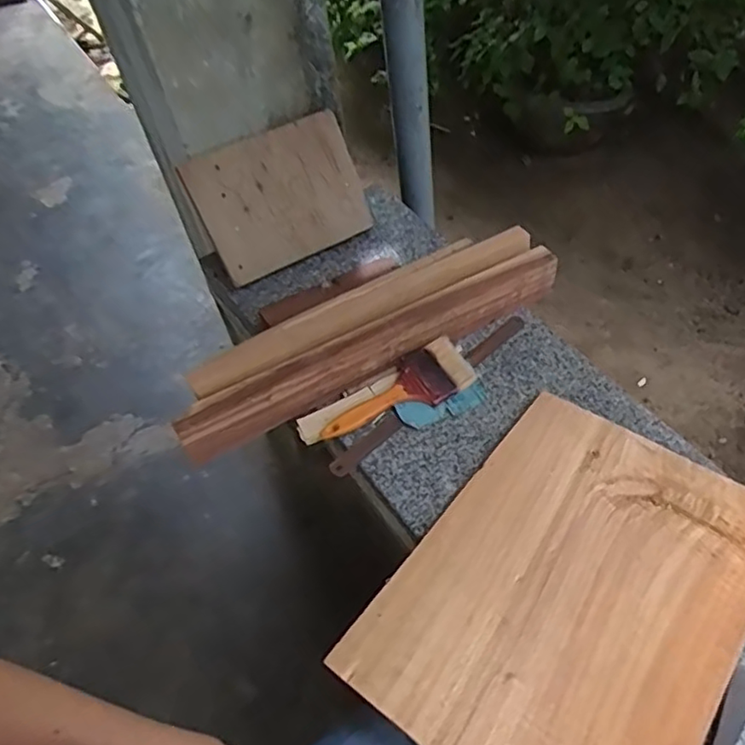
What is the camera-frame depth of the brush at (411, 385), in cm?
69.7
